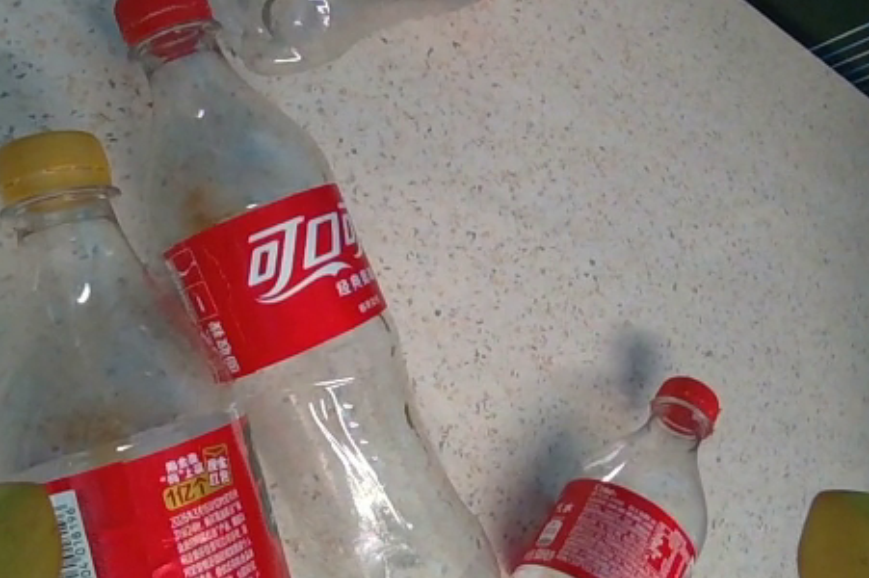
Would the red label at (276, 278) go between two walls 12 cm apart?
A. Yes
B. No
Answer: A
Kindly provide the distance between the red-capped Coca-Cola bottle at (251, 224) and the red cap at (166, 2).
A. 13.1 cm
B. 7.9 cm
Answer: B
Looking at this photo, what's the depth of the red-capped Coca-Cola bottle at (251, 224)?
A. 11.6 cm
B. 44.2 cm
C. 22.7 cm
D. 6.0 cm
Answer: C
